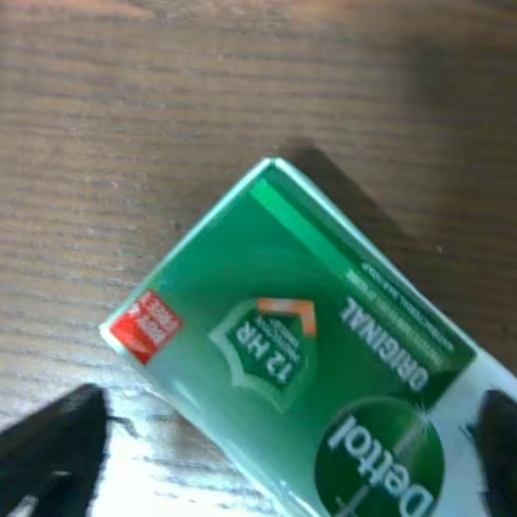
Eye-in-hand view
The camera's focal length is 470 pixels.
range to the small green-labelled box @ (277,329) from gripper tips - 2 centimetres.
